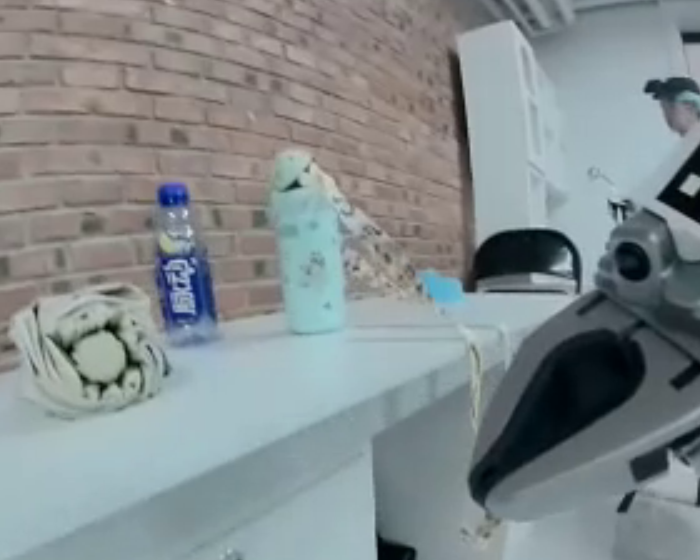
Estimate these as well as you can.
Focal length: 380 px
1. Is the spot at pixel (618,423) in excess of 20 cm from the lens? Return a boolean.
False
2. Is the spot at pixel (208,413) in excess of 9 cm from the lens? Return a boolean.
True
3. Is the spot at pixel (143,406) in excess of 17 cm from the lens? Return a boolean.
True
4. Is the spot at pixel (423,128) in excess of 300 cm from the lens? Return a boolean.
False
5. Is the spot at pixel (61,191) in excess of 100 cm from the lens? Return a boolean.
False
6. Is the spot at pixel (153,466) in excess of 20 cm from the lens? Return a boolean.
False
